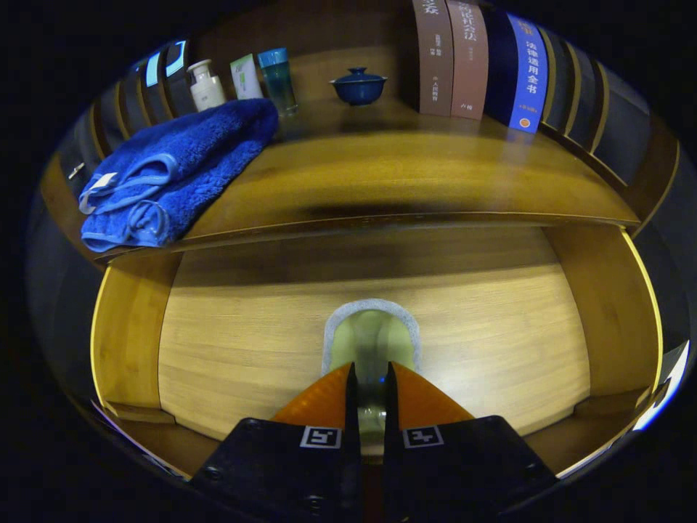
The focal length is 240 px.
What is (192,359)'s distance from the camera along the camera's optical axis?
0.20 meters

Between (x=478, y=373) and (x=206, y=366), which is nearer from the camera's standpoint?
(x=478, y=373)

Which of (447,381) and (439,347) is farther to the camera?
(439,347)

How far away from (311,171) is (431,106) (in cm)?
18.0

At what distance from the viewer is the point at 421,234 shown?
25.2 centimetres

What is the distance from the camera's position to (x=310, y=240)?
0.27 meters

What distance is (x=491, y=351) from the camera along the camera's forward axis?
6.51 inches

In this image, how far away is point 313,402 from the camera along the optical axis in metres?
0.08

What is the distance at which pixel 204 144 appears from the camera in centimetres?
11.5

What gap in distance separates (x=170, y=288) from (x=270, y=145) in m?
0.24

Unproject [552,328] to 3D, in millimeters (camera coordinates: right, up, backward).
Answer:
(201, -75, -161)

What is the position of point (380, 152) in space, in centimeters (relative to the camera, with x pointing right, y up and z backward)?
(2.1, 8.9, -15.0)

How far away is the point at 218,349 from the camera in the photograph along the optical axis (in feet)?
0.66

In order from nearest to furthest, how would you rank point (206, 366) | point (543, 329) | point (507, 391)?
point (507, 391) < point (543, 329) < point (206, 366)

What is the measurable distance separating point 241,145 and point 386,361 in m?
0.21

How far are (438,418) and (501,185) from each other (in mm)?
146

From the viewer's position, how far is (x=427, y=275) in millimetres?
222

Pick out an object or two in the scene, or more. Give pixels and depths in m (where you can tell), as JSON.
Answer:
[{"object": "blue lidded bowl", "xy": [359, 86]}, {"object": "open wooden drawer", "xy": [252, 341], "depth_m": 0.204}, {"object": "wooden countertop", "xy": [397, 181], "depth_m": 0.126}]
